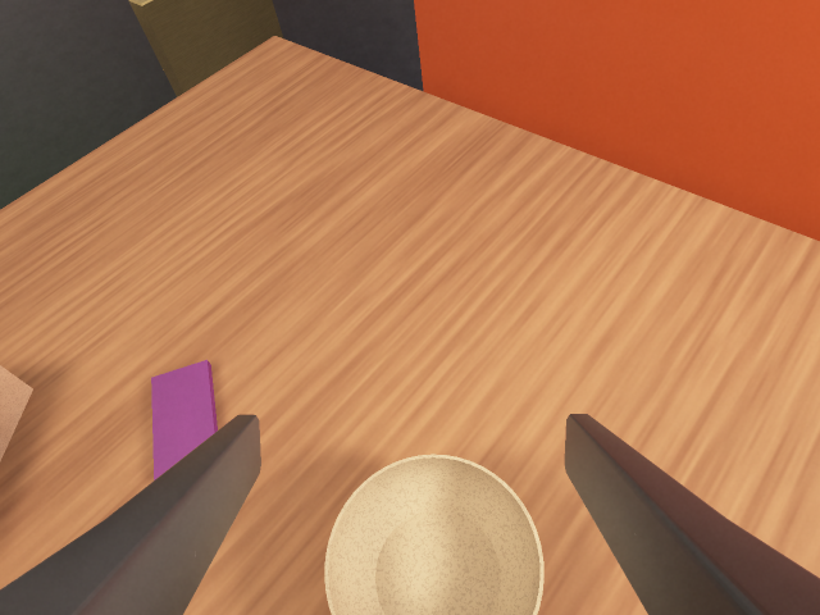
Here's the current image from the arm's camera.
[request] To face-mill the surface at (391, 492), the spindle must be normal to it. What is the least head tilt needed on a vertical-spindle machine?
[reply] 59°
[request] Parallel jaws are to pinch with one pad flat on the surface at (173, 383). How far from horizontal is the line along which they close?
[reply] 90°
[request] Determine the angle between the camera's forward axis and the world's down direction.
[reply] 37°
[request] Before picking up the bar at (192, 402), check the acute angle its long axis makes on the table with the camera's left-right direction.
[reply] 73°
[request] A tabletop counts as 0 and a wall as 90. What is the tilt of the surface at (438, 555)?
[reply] 0°
